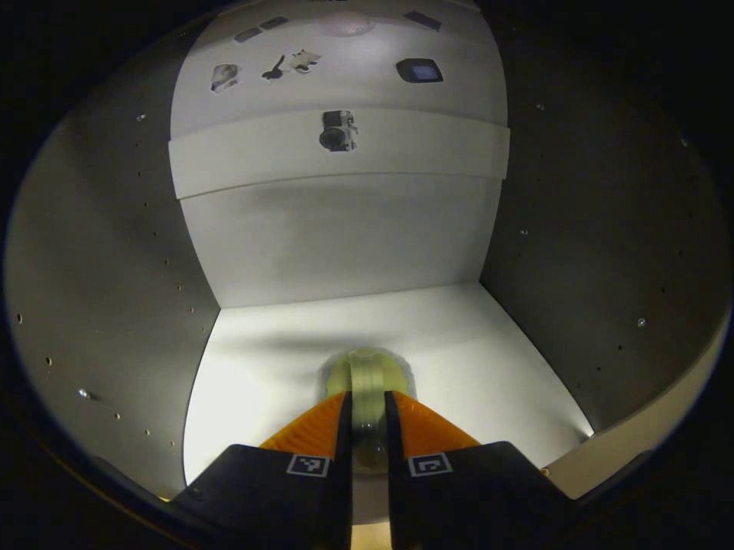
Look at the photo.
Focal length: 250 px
### the camera and the white back wall at x=338, y=236 less than 20 in apart?
Options: No | Yes
Yes

### Estimate depth: the point at x=482, y=122.
Options: 7.7 in | 3.8 in
7.7 in

### Tell me how far it is between the white cabinet floor at x=490, y=344 and the white back wall at x=338, y=236.
Options: 15.8 in | 8.6 in
8.6 in

